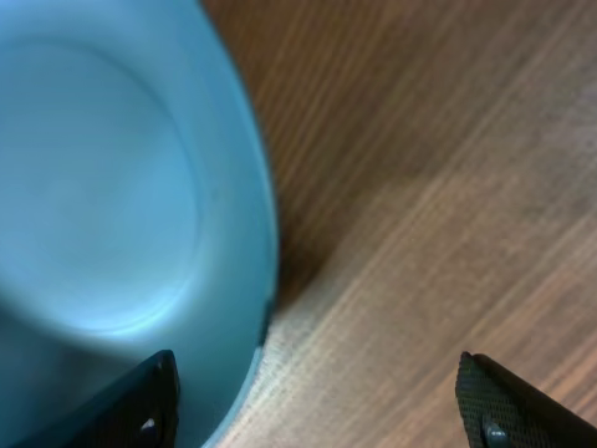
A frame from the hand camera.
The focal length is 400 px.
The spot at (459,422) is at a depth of 15.1 centimeters.
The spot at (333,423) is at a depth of 16.4 centimeters.
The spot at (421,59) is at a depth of 12.3 centimeters.
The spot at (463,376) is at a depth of 9.1 centimeters.
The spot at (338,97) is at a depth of 13.2 centimeters.
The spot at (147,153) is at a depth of 15.1 centimeters.
